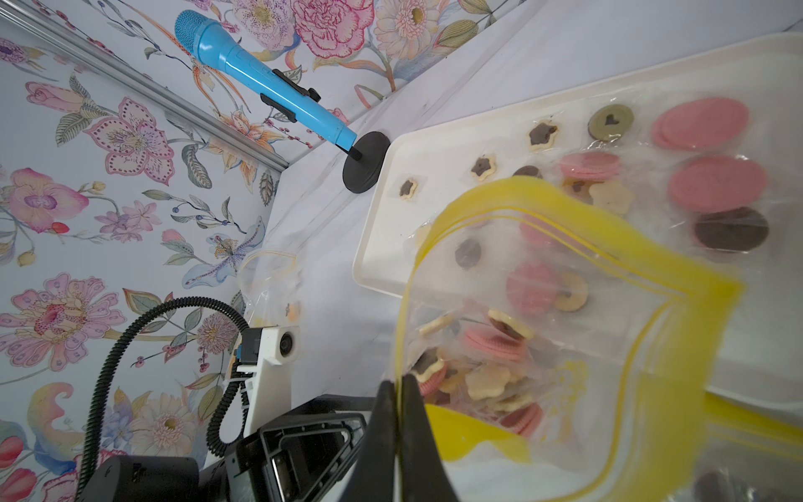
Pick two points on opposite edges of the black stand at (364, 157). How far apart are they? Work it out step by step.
Actual size: about 11.1 cm
Opposite edges: (353, 192), (373, 131)
Apparent size = sqrt((373 - 353)^2 + (192 - 131)^2) = 64 px
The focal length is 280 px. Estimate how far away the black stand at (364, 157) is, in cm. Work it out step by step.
Distance = focal length * actual size / apparent size = 280 * 11.1 / 64 = 48.6 cm
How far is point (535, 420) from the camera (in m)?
0.187
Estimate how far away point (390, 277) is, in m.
0.378
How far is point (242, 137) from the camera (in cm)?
74.3
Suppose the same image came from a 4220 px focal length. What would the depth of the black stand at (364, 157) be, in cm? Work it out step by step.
Distance = focal length * actual size / apparent size = 4220 * 11.1 / 64 = 731.9 cm
